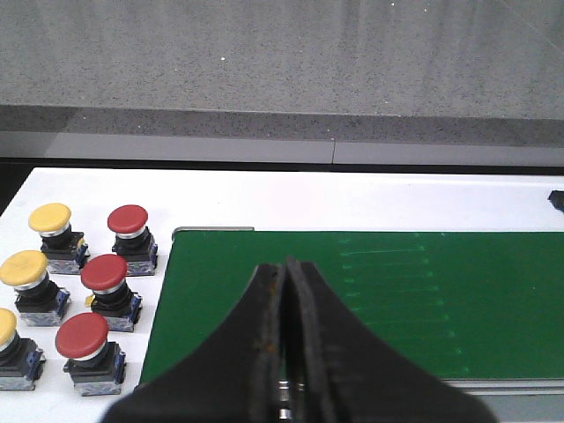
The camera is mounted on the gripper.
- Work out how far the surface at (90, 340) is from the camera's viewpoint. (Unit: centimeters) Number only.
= 33
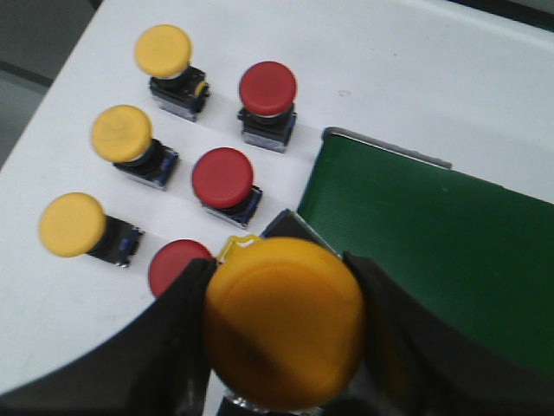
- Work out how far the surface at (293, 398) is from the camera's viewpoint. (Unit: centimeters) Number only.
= 8
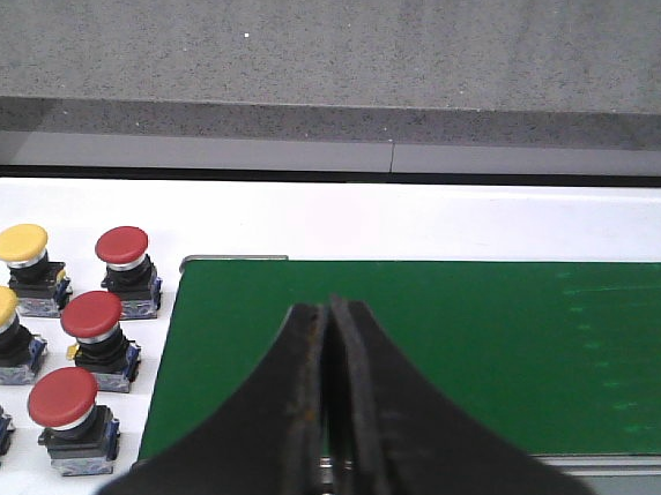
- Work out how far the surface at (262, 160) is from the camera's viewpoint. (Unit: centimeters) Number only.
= 59
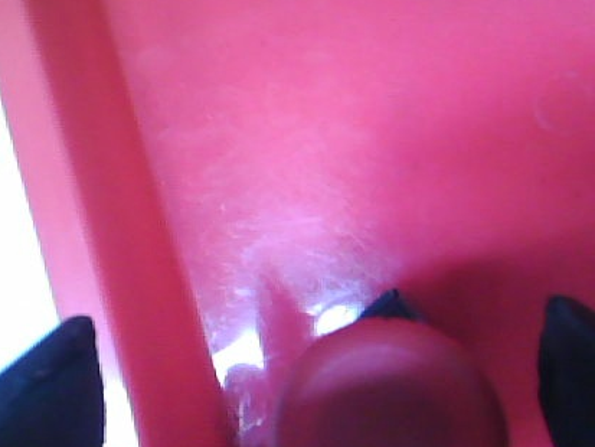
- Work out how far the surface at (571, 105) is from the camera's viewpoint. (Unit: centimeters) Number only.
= 19
